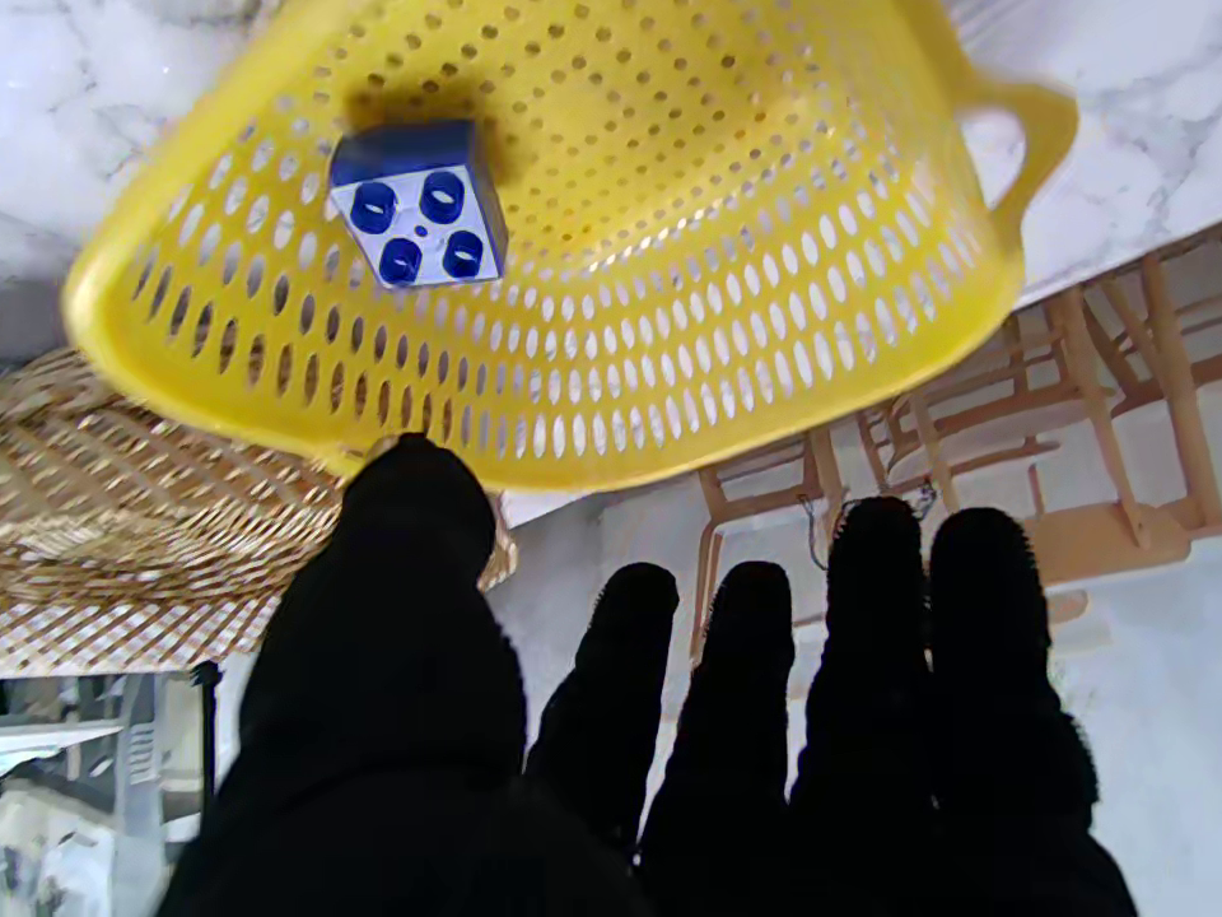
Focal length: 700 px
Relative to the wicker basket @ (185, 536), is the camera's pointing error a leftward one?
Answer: No.
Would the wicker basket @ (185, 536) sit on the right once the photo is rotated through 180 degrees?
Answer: Yes.
